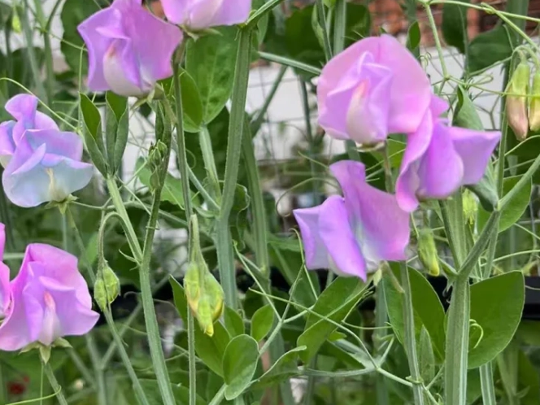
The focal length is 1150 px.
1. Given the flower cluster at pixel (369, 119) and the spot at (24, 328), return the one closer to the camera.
the flower cluster at pixel (369, 119)
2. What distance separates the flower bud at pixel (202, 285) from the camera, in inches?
14.5 inches
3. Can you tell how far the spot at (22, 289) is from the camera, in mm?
378 millimetres
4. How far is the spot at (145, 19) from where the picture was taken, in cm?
34.7 centimetres
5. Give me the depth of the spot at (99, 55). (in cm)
35.4 centimetres
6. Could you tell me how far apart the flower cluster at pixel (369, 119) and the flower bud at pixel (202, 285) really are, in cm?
8.2 centimetres
